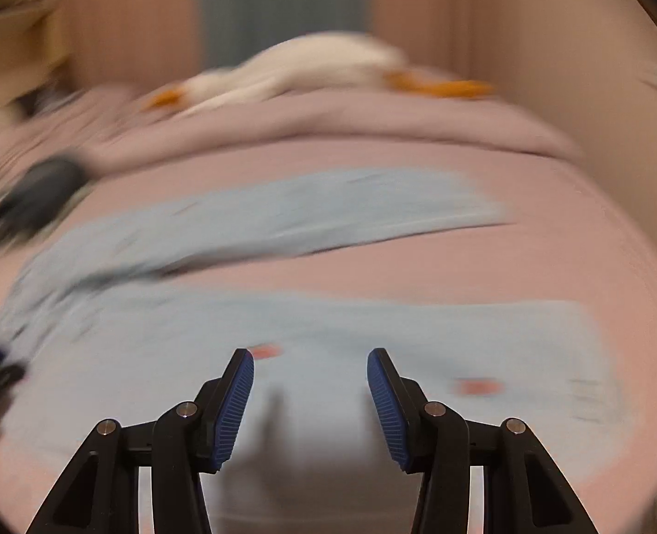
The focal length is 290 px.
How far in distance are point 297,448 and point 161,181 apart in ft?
1.672

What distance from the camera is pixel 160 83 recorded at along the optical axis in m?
0.984

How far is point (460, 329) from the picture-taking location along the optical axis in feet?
0.683

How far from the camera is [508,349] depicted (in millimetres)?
190

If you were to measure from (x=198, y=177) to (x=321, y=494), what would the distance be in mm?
487

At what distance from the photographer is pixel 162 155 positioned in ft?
1.628

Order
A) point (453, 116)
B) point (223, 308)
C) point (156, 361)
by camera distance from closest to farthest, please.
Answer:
point (156, 361), point (223, 308), point (453, 116)

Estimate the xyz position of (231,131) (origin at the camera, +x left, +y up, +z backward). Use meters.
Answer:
(0.189, 0.272, -0.498)

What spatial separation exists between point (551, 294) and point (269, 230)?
0.316 m

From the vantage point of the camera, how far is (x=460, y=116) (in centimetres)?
51.4

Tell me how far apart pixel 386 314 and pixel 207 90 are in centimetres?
79.8

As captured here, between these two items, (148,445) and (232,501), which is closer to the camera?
(148,445)

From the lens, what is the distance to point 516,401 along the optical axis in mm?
157

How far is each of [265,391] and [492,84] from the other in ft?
5.274

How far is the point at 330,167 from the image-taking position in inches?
17.13

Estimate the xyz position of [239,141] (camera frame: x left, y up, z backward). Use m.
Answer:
(0.171, 0.249, -0.507)

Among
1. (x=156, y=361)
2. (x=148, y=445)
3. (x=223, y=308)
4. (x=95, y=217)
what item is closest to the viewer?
(x=148, y=445)

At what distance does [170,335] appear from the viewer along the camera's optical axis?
20.5 centimetres

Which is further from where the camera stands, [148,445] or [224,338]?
[224,338]

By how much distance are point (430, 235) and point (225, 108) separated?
0.542m

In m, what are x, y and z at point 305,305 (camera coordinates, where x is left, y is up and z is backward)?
(0.019, -0.032, -0.233)

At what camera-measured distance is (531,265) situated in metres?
0.259

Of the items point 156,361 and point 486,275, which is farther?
point 486,275
